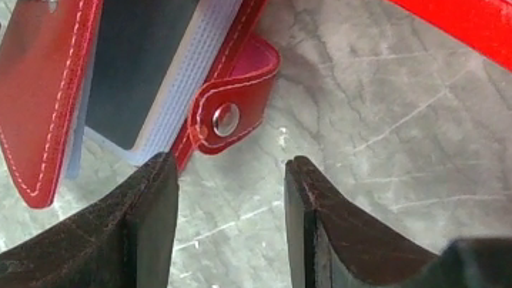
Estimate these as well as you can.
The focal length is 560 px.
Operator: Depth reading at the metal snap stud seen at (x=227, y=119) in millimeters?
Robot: 169 mm
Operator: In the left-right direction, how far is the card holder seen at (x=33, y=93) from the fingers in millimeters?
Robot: Left by 57 mm
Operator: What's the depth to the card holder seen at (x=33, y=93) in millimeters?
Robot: 154 mm
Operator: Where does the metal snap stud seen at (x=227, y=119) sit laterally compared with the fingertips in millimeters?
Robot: Left by 4 mm
